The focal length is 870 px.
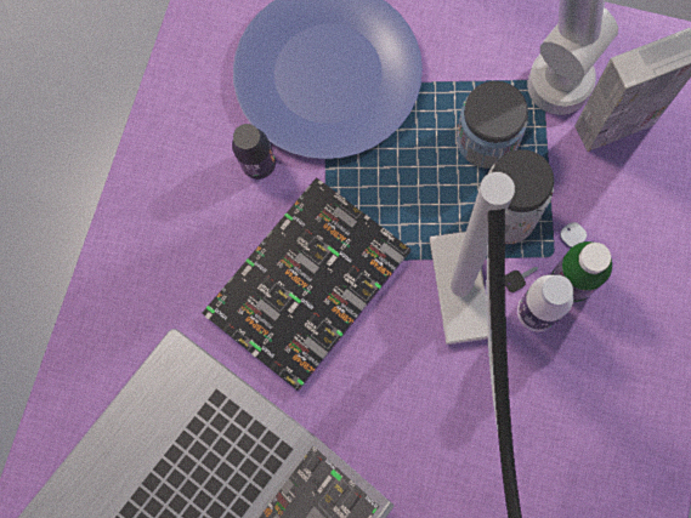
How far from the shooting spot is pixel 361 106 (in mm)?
1068

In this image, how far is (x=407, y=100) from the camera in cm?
105.6

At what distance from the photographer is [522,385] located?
98.5cm

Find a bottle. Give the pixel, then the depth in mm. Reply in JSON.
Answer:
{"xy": [253, 152], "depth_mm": 988}

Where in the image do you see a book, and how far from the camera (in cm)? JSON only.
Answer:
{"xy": [306, 283], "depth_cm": 101.2}

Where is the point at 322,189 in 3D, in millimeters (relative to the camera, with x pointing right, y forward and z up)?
(-27, 1037, 82)

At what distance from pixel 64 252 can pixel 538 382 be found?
1259mm

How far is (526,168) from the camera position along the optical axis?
89.3cm

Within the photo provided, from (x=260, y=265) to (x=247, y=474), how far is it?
0.237 meters

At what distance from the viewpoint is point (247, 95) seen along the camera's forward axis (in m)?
1.069

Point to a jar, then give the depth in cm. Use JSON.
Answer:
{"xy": [491, 123], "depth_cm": 95.6}

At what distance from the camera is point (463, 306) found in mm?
994

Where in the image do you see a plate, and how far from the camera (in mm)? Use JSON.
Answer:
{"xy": [327, 70], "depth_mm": 1081}

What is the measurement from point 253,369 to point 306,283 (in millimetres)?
116

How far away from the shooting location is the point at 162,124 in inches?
42.59

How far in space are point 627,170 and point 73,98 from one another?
1.383 m

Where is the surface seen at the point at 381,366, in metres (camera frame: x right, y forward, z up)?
(0.042, 0.999, -0.124)

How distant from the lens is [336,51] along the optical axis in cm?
108.6
